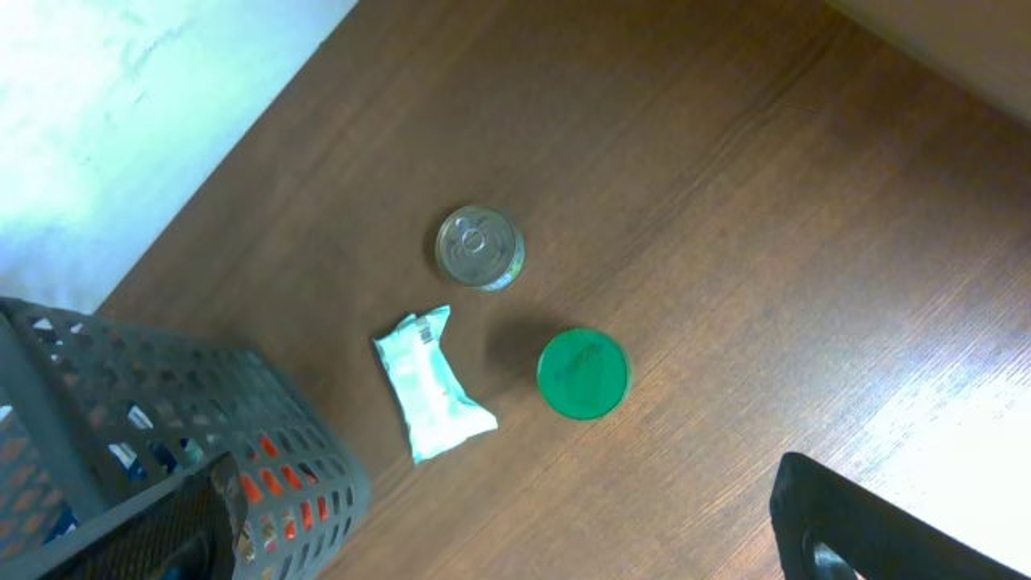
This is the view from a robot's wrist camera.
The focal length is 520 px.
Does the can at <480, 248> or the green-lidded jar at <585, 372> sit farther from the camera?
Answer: The can.
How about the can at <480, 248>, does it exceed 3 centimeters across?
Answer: Yep.
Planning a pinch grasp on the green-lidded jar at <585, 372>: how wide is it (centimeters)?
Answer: 6.5 centimeters.
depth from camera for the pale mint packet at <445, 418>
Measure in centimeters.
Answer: 45.1 centimeters.
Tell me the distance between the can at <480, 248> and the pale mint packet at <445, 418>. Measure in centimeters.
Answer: 15.0 centimeters.
